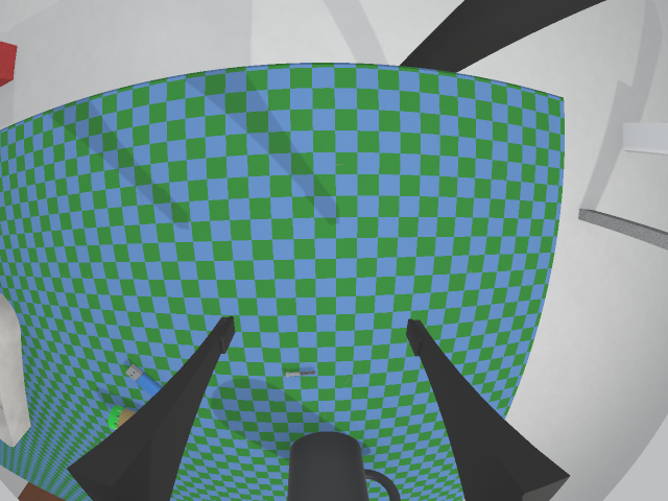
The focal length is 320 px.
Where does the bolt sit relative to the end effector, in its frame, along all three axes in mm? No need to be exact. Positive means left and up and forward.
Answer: 17, -71, 49
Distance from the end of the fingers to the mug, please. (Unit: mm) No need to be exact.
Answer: 144
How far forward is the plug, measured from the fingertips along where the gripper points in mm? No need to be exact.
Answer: 40
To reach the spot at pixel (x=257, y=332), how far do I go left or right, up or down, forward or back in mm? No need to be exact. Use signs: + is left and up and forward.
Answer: 46, -37, 52
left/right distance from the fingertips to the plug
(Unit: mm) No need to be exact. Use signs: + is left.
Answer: 152
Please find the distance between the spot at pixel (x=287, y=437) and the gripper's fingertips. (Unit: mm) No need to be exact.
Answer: 165
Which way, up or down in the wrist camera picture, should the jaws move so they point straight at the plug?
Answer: down
